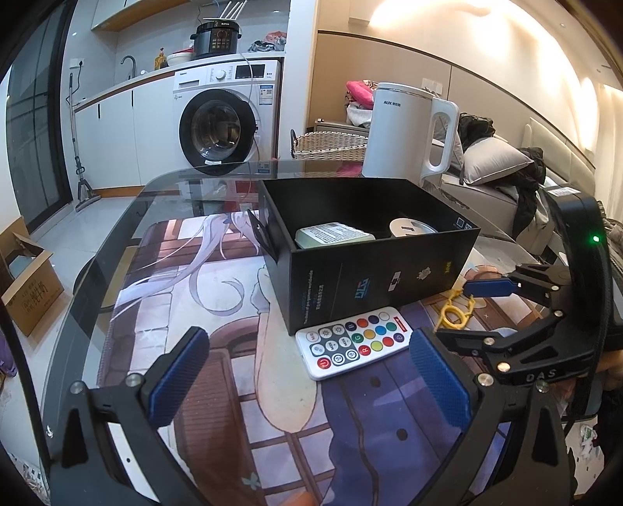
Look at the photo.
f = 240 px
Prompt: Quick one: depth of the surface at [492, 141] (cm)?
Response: 101.2 centimetres.

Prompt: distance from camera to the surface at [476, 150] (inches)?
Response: 41.1 inches.

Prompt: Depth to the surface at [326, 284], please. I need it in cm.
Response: 14.5 centimetres.

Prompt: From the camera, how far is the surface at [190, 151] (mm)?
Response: 1115 millimetres.

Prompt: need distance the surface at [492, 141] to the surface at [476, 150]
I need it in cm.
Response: 16.6 centimetres.

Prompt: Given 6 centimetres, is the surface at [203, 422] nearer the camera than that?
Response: Nope.

